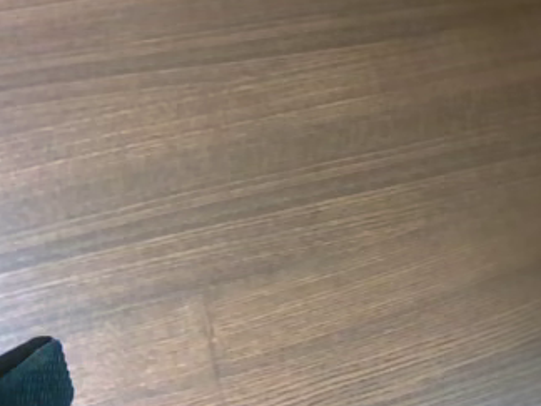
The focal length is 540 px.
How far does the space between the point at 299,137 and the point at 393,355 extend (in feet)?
0.55

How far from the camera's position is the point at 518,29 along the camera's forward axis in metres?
0.43

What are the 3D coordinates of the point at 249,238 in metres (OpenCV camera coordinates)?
(-0.013, 0.024, 0.385)

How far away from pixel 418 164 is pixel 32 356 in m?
0.35

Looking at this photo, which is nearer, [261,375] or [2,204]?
[261,375]

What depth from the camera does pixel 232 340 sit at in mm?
369

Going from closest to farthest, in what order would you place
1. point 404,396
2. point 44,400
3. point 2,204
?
point 44,400 < point 404,396 < point 2,204

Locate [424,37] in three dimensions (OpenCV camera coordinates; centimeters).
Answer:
(12.7, -13.6, 42.6)

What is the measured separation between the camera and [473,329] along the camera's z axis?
1.222ft

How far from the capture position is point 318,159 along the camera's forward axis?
15.73 inches

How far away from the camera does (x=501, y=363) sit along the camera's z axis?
36.8 cm

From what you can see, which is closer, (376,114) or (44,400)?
(44,400)

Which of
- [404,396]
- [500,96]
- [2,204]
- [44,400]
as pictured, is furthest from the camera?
[500,96]

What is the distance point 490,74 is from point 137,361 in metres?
0.34

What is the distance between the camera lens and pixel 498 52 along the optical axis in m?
0.42

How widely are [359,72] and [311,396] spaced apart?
0.24 m

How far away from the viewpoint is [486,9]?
0.43 m

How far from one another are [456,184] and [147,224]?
0.742ft

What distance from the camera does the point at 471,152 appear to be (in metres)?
0.40

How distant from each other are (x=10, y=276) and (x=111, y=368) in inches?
3.53

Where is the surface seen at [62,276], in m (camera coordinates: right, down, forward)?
(-0.135, 0.048, 0.377)

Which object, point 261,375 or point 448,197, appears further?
point 448,197

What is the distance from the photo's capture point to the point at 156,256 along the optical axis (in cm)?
38.1
